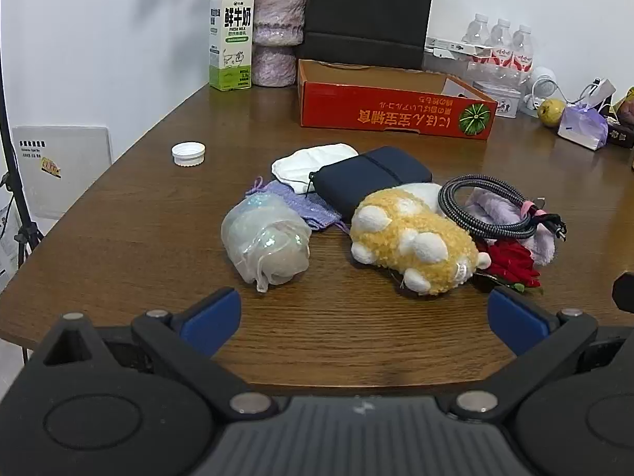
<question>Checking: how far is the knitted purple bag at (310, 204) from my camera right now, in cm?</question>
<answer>approx. 37.6 centimetres</answer>
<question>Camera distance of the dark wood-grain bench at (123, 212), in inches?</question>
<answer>approx. 12.9 inches</answer>
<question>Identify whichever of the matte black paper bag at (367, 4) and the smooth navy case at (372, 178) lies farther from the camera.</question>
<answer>the matte black paper bag</answer>
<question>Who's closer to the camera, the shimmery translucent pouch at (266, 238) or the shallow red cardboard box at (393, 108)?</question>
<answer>the shimmery translucent pouch</answer>
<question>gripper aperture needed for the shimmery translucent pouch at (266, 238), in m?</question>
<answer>approx. 0.066 metres</answer>
